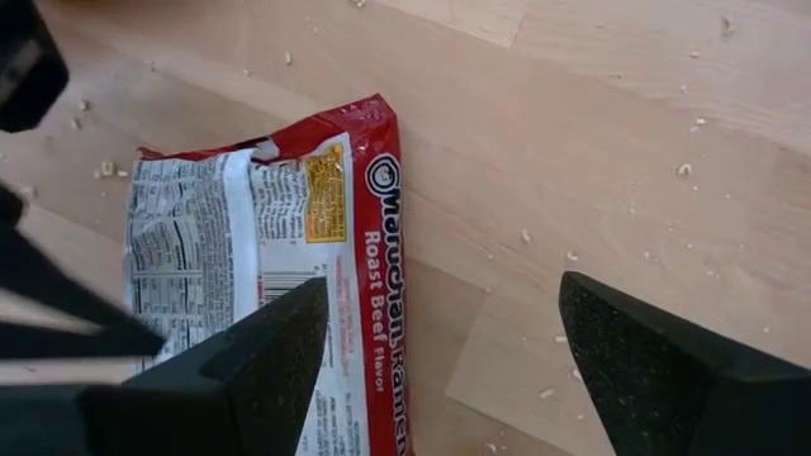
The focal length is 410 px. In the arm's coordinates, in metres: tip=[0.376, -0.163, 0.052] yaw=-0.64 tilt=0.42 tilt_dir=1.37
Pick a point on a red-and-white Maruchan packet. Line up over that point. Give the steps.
Red-and-white Maruchan packet: pixel (271, 210)
Spot straight below the gripper: (459, 277)
Error right in the picture ≈ -0.071 m
Error up in the picture ≈ 0.027 m
Picture right, in the arm's axes = (cos(yaw), sin(yaw)) = (cos(-0.64), sin(-0.64)) = (0.802, -0.597)
Picture up, in the arm's axes = (-sin(yaw), cos(yaw)) = (0.597, 0.802)
Move = error right × picture right + error up × picture up = -0.071 × (0.802, -0.597) + 0.027 × (0.597, 0.802) = (-0.041, 0.064) m
New position = tip + move = (0.376, -0.163) + (-0.041, 0.064) = (0.335, -0.099) m
Distance to move = √((-0.041)² + 0.064²) = 0.076 m
Lined up already (within 0.02 m)? 0.076 ≥ 0.02, so no
